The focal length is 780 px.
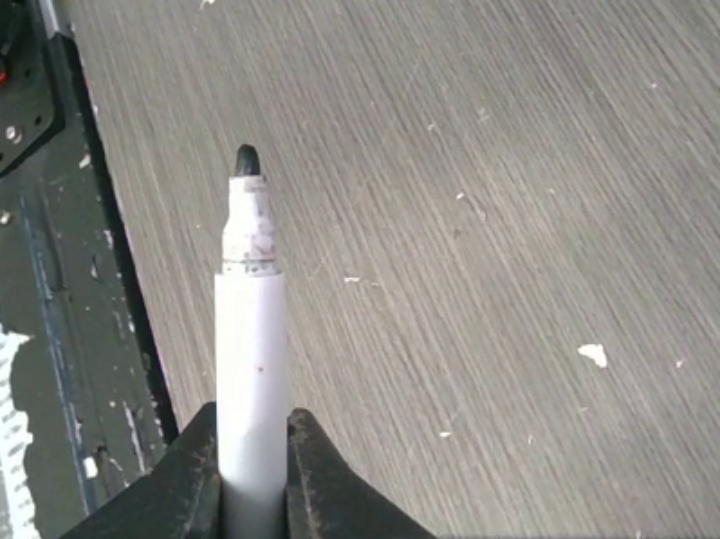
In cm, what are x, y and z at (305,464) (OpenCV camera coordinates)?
(-0.8, 2.7, 10.8)

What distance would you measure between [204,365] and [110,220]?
0.379ft

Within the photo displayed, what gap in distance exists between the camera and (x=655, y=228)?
0.281m

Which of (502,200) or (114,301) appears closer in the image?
(502,200)

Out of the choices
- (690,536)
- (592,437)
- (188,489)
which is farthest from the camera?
(592,437)

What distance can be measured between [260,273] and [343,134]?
269 mm

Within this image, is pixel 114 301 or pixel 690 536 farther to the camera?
pixel 114 301

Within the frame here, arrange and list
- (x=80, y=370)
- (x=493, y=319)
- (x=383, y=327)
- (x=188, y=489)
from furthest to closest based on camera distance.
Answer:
(x=80, y=370) > (x=383, y=327) > (x=493, y=319) > (x=188, y=489)

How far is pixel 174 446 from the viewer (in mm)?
115

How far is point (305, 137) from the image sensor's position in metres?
0.369

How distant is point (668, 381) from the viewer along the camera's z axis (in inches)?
10.53

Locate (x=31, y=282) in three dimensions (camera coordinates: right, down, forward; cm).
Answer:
(-19.7, 0.7, 44.9)

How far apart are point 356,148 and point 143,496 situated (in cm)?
27.3

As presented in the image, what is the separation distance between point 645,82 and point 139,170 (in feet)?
0.847

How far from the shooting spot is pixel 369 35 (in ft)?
1.188

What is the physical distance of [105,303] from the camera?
41.7 cm

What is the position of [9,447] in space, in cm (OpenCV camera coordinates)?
(-20.5, 10.4, 43.0)

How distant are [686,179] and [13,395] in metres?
0.367

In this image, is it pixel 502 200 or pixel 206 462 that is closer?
pixel 206 462

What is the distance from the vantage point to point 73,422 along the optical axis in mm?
408

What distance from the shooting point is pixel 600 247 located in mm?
289

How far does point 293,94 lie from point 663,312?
19.7cm

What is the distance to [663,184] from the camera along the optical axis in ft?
0.928
